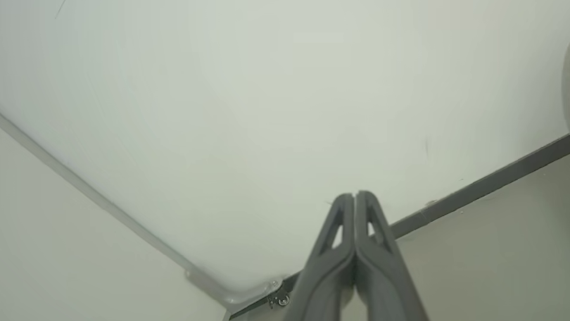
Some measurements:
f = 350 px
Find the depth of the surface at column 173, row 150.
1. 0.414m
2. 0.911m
2

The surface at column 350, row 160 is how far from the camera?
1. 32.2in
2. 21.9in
1

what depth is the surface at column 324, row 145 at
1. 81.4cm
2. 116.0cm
1

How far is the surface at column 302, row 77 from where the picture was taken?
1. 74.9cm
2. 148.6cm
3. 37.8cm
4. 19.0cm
1

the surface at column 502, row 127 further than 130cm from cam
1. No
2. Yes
1

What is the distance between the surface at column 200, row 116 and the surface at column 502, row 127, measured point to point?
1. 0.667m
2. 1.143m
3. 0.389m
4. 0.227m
1

